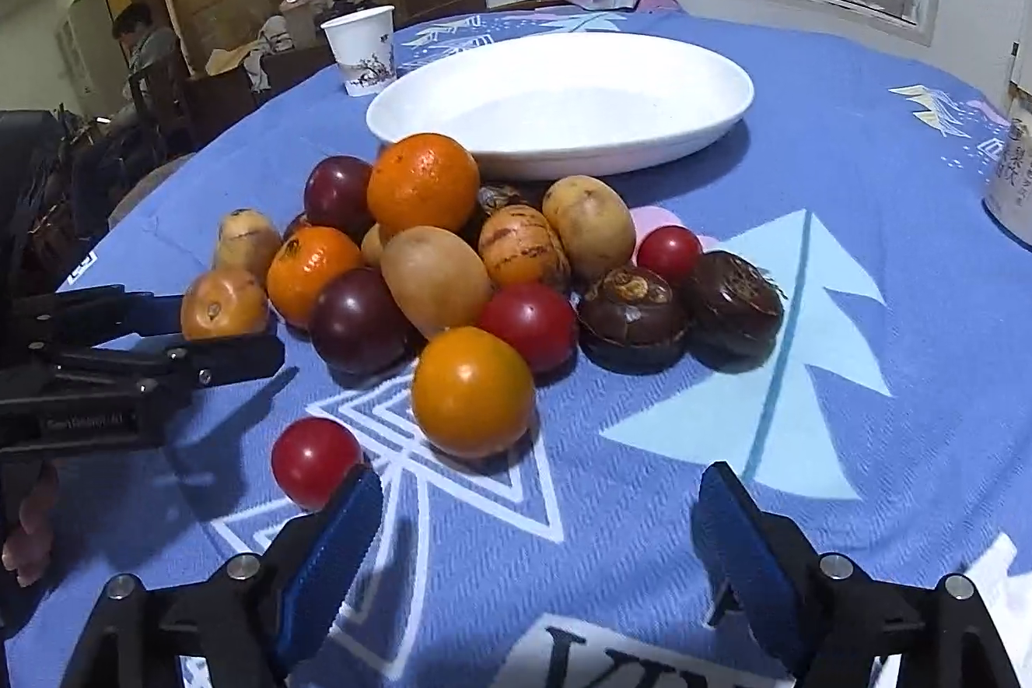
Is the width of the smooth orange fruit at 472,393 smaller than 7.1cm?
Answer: Yes
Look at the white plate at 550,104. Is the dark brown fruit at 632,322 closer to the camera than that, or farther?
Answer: Closer
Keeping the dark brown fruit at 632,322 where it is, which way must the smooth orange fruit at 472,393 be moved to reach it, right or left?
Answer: Right
